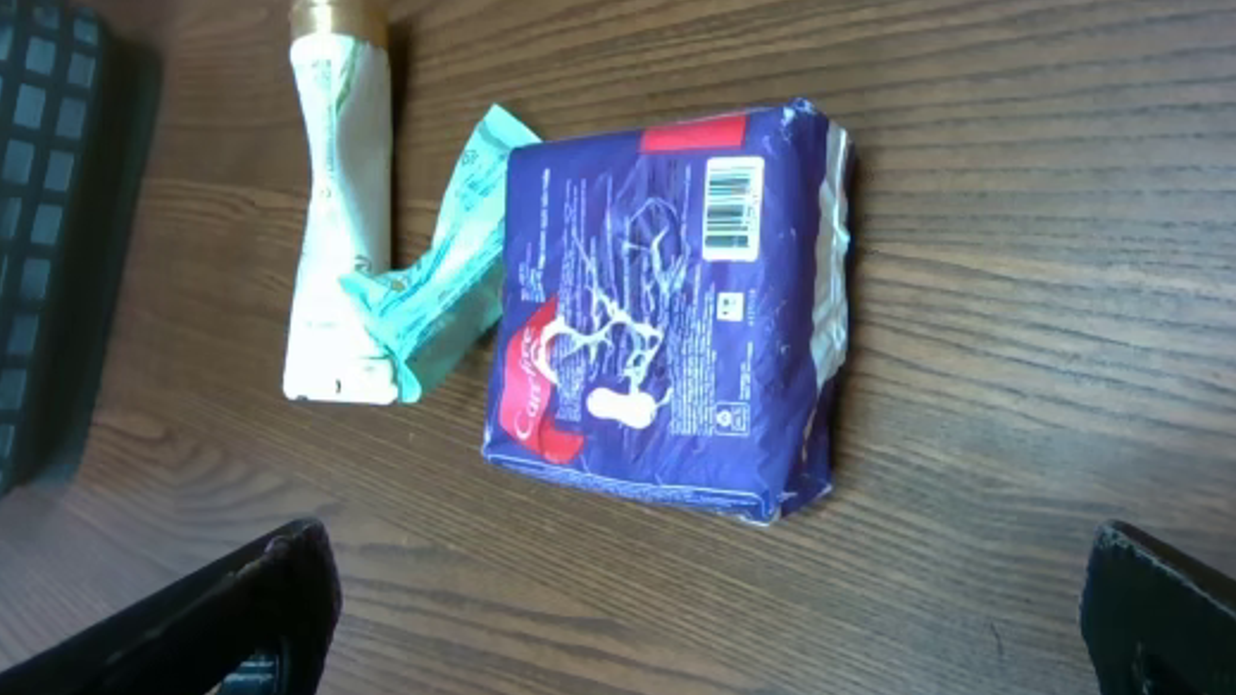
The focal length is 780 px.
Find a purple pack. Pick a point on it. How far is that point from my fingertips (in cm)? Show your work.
Where the fingertips would meet: at (703, 563), depth: about 9.5 cm
Purple pack: at (672, 341), depth: about 24.6 cm
Forward = object depth - fingertip depth = 24.6 - 9.5 = 15.1 cm
Right of the fingertips: about -1.0 cm
Down from the fingertips: about -1.5 cm
Distance = sqrt(forward^2 + right^2 + down^2) = sqrt(15.1^2 + (-1.0)^2 + (-1.5)^2) = 15.2 cm
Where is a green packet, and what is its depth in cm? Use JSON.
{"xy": [429, 305], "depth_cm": 33.3}
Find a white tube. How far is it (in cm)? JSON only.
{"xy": [339, 370], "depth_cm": 35.5}
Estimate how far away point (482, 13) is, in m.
0.406
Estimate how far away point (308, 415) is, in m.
0.428
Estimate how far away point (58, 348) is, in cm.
52.4
